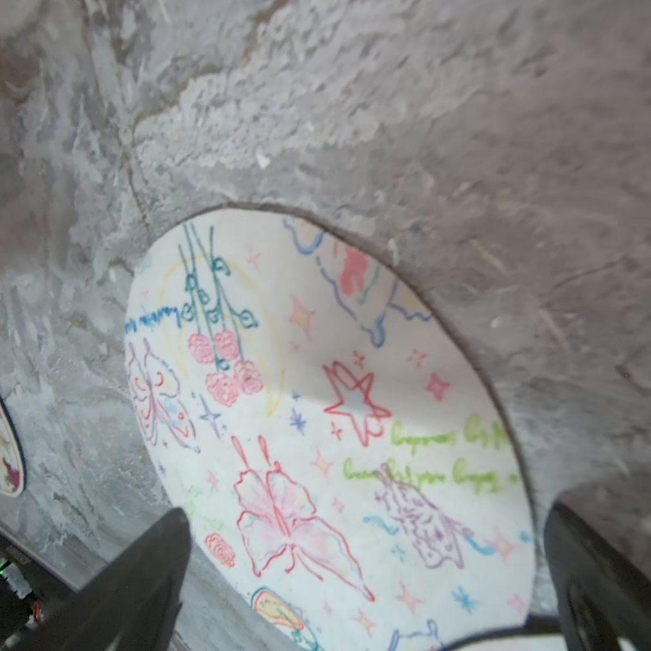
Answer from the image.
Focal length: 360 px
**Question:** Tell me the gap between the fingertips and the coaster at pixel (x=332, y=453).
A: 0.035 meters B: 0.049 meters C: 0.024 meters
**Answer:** A

